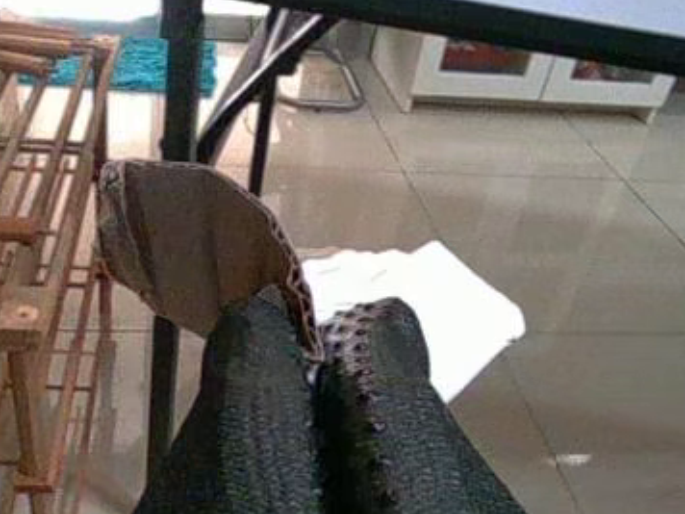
How much farther away does the point at (20,143) sit than the point at (25,357)?
A) 172 mm
B) 271 mm
A
camera to the point at (120,245) distance pls
A) 219 mm
B) 369 mm
C) 130 mm
D) 623 mm
C
Can you tell how far the trash seen at (208,245) is from the camera?
A) 117 mm
B) 223 mm
A
I want to know how far the point at (647,35) is from the camera.
A) 255 mm
B) 126 mm
C) 1034 mm
D) 513 mm
D
Tell me the distance from the camera to the point at (147,260).
A) 81 mm
B) 127 mm
C) 199 mm
B
How far away from the viewer does the point at (347,474) sit?
A) 64 mm
B) 34 mm
C) 225 mm
D) 120 mm
A
What distance is the point at (214,357) from the camera at?
A) 46 mm
B) 78 mm
B
